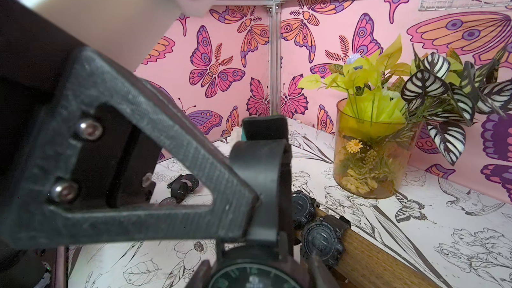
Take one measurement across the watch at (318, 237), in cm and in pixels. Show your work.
True size ≈ 4.9 cm
Opposite edges: (302, 233), (342, 243)
Size in the image = √((342 − 302)² + (243 − 233)²) = 41 px
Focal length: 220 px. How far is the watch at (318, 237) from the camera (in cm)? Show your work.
Depth = focal length × true size / size in the image = 220 × 4.9 / 41 = 26.3 cm
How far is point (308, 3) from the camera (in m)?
0.677
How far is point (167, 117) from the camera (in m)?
0.072
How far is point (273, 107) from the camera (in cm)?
92.7
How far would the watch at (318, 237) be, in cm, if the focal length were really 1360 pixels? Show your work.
Depth = focal length × true size / size in the image = 1360 × 4.9 / 41 = 162.5 cm
